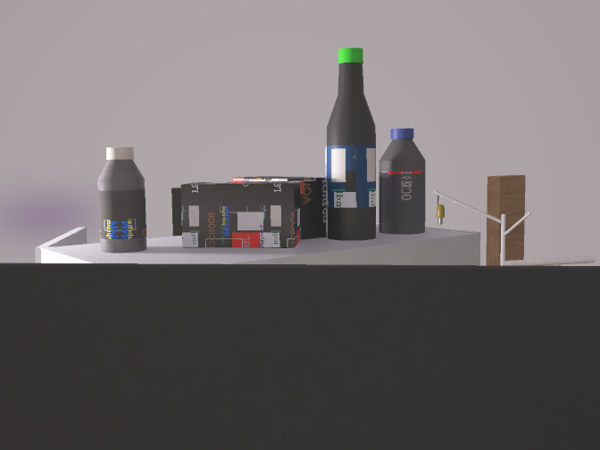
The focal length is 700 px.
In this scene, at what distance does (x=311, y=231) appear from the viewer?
0.873 m

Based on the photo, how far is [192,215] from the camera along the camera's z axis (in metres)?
0.797

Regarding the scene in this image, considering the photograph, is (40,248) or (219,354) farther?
(40,248)

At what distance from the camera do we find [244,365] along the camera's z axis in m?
0.407

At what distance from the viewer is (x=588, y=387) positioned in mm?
390

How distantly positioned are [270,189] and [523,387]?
44.1 centimetres

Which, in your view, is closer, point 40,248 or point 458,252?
point 40,248

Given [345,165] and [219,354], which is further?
[345,165]

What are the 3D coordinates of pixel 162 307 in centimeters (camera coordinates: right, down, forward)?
(-8.1, 4.9, 40.8)

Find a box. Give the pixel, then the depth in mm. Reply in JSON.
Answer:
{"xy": [241, 214], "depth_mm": 790}

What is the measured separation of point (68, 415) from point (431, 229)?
0.645 metres

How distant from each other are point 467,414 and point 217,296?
0.156 m

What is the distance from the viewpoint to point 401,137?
2.996 ft

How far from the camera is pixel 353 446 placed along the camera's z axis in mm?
406

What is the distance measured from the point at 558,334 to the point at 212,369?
19.5cm

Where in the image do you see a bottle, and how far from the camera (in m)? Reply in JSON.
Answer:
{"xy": [351, 155], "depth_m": 0.840}

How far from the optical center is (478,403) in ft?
1.302

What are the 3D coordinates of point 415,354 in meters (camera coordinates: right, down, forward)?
(0.065, 0.073, 0.397)

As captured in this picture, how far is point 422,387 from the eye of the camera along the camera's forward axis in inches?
15.70
